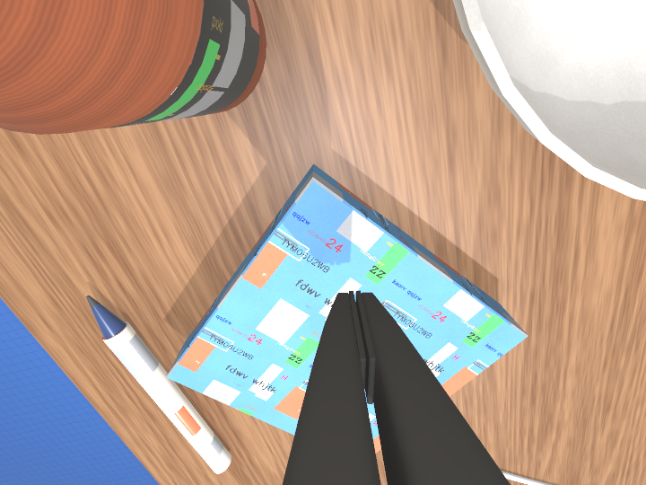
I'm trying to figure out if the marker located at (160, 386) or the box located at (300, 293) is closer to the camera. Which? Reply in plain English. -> The box is closer to the camera.
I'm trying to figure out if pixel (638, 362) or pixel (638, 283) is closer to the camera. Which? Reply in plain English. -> Pixel (638, 283) is closer to the camera.
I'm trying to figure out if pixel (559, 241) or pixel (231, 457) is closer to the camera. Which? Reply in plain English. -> Pixel (559, 241) is closer to the camera.
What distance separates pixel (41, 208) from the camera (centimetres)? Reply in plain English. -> That's 13.6 centimetres.
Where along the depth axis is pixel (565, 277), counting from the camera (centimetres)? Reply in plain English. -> Maybe 15.6 centimetres.
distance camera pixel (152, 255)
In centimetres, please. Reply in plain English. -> Its depth is about 14.7 centimetres.
